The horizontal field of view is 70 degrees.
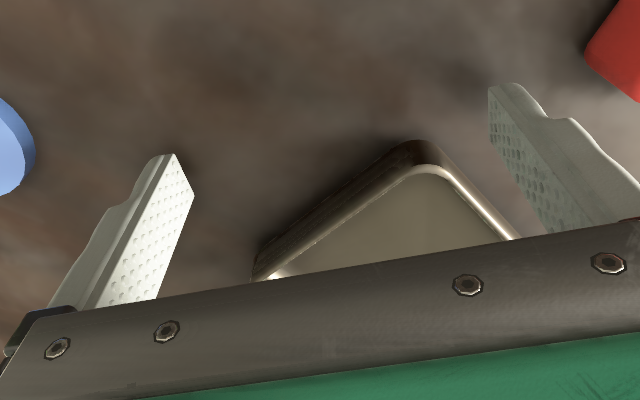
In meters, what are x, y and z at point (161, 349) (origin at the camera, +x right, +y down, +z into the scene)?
(-0.026, 0.025, 0.074)

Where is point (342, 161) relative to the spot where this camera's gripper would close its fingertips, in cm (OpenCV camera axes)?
(0.6, 0.4, 1.8)

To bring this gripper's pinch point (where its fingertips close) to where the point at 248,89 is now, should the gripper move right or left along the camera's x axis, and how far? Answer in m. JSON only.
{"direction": "left", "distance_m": 0.029}

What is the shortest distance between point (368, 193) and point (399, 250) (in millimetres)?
52

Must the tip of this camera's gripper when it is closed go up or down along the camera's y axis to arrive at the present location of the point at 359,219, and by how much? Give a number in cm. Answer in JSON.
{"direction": "down", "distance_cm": 2.8}

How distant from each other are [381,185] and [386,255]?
2.23 inches

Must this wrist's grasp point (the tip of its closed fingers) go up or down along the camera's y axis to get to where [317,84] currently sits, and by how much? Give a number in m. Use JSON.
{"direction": "up", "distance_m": 0.021}

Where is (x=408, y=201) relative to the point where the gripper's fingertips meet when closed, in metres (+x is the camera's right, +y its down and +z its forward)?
(0.033, 0.020, 0.025)

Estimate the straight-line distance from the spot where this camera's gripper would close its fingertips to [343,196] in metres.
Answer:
0.023

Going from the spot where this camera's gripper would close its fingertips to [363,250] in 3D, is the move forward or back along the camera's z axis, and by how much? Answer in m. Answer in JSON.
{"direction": "forward", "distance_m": 0.042}

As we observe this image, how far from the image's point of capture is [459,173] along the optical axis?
17.0 cm

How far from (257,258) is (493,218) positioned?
9.8 centimetres

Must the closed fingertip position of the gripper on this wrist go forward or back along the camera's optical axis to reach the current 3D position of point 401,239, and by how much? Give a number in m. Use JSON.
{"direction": "forward", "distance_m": 0.038}

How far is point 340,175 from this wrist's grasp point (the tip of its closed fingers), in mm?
24

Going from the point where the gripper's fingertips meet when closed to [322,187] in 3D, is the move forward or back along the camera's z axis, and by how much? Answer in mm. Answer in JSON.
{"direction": "forward", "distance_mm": 25}

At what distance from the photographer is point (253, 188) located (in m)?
0.189

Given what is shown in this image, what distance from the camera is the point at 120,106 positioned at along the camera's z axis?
0.548ft

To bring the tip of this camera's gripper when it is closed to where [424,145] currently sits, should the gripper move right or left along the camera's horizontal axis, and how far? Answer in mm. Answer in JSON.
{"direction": "right", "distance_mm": 35}

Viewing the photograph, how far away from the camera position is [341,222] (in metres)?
0.169

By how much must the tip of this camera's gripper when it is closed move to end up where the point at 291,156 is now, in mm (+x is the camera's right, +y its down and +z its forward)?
(-15, 3, 16)
